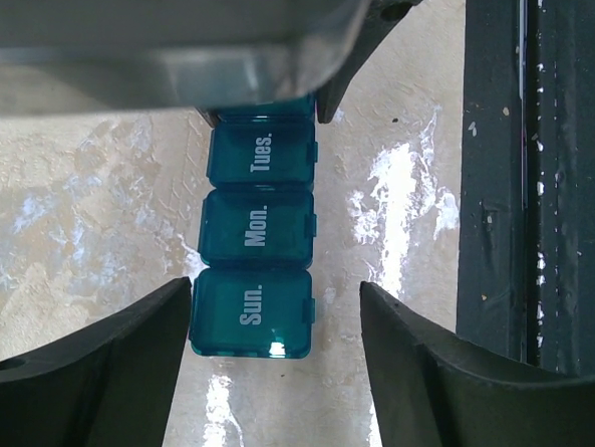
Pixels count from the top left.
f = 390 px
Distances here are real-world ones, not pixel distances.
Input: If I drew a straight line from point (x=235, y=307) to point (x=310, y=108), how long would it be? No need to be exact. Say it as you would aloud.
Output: eight centimetres
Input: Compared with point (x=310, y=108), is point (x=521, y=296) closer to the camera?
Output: nope
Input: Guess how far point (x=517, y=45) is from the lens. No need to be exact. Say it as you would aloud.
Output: twenty-three centimetres
